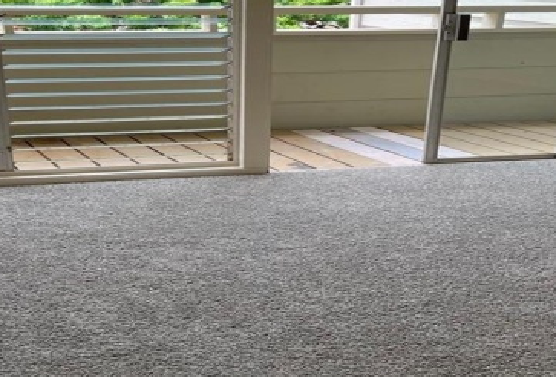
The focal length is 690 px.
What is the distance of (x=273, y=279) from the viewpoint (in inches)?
104

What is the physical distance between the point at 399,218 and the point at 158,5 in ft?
5.44

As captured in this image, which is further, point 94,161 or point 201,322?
point 94,161

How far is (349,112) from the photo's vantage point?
17.1 feet

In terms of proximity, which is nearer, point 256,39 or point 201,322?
point 201,322

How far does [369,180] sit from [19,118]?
77.8 inches

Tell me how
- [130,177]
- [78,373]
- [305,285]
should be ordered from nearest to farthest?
[78,373]
[305,285]
[130,177]

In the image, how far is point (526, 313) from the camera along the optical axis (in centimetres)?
244

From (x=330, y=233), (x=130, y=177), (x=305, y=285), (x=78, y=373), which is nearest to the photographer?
(x=78, y=373)

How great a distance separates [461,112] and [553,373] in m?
2.42

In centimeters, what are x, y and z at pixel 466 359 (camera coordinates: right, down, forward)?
(58, 53, 215)

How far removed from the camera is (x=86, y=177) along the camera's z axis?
147 inches

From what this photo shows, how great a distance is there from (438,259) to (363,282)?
41cm

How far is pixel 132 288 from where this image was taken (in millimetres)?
2549

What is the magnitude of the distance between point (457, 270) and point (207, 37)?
1828 mm

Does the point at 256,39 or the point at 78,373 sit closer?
the point at 78,373

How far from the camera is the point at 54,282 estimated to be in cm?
258

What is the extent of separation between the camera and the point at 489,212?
11.2ft

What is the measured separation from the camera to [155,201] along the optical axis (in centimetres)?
345

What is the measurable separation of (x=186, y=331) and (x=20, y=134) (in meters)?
1.92

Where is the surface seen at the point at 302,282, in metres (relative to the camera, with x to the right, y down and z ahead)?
(0.09, 0.36, 2.63)

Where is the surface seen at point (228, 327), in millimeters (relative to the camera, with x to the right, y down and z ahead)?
(-163, 459, 2309)

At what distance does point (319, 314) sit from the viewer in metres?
2.40
